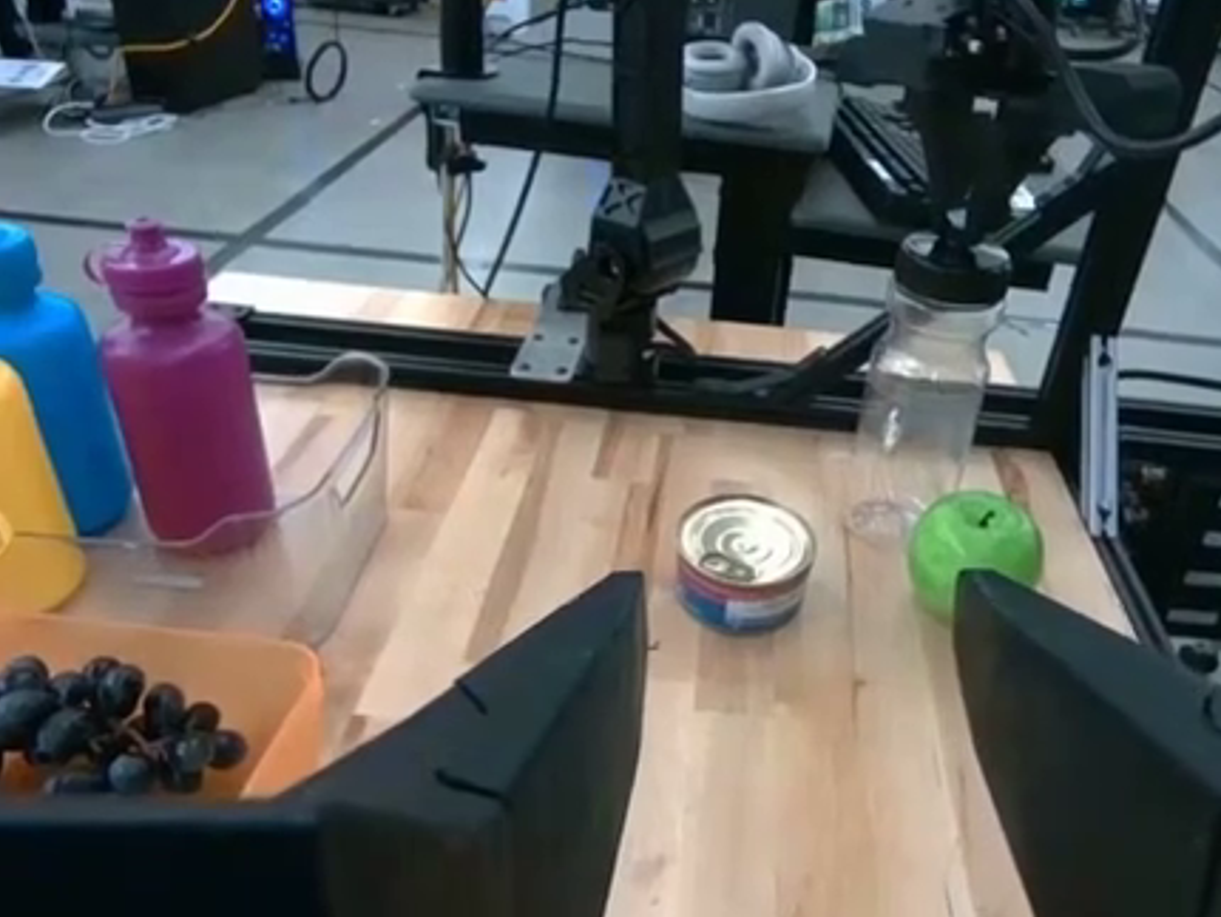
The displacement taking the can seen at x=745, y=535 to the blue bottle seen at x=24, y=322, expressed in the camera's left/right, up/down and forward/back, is 389 millimetres left, 121 millimetres up and 72 millimetres back.
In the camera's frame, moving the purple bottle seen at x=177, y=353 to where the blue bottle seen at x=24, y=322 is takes 81 millimetres left, 17 millimetres up and 4 millimetres back.
